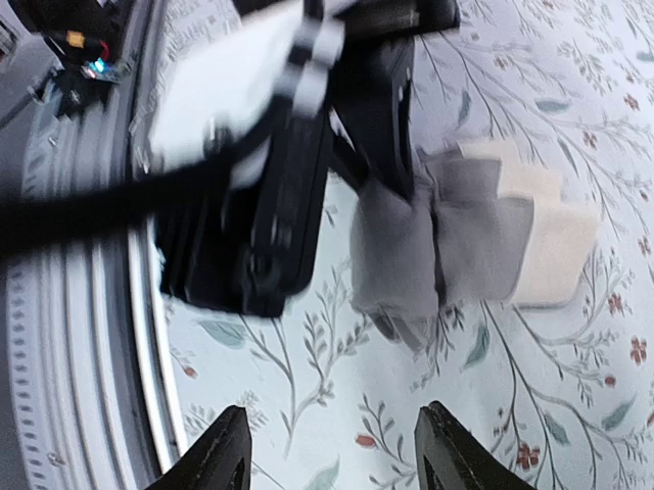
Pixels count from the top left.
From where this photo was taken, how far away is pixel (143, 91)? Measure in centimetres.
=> 25.3cm
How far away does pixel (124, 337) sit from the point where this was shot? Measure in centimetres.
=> 19.4cm
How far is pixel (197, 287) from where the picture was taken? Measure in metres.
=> 0.064m
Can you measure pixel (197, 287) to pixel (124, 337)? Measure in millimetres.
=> 177mm
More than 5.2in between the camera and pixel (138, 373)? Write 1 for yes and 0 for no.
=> 1
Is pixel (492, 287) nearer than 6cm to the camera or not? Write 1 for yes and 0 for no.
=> 0
